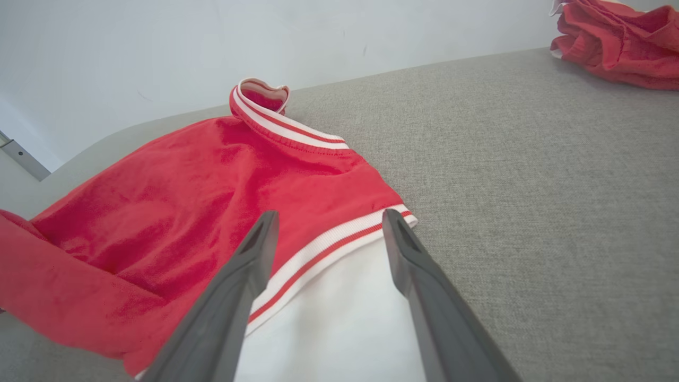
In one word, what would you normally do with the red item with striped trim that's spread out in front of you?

Wear

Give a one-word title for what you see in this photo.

Laundry

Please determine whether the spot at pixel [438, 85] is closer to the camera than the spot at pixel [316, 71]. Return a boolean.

true

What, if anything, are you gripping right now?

I don't seem to be gripping anything; my fingers are open above the fabric.

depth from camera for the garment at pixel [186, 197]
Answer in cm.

about 18.6 centimetres

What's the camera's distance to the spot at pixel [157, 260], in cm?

about 15.9 centimetres

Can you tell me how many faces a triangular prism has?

A triangular prism has five faces: two triangles and three quadrilaterals.

